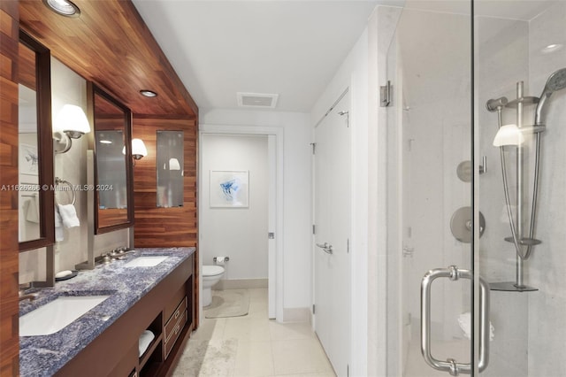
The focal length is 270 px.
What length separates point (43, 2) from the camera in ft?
3.68

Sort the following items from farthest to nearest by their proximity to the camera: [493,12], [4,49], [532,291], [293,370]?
[293,370] > [532,291] > [493,12] > [4,49]

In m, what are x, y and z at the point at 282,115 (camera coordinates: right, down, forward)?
(0.00, -0.82, 3.06)

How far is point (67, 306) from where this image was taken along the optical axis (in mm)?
1405

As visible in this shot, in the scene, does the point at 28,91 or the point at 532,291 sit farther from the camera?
the point at 28,91

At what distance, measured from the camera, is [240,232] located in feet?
13.1

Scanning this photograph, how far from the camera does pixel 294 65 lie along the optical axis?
2.00 metres

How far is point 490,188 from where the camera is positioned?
84cm

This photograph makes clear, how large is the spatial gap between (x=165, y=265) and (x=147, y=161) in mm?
1202

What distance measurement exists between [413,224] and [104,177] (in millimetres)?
2143

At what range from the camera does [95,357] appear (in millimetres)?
1085

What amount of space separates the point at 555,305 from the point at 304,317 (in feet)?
7.77

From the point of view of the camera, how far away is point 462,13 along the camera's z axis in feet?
2.70

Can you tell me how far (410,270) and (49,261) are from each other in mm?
1893

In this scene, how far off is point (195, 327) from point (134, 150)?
6.19 feet

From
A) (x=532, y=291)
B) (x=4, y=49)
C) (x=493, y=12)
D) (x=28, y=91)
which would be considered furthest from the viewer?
(x=28, y=91)

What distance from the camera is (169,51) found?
5.87 feet

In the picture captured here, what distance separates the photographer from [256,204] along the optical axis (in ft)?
13.2

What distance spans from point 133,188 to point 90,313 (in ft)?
4.84

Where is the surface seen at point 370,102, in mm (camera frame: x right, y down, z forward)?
(476, -471, 1479)

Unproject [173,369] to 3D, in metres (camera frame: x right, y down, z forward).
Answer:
(-0.86, 1.43, 2.14)

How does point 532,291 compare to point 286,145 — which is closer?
point 532,291

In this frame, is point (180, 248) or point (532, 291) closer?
point (532, 291)
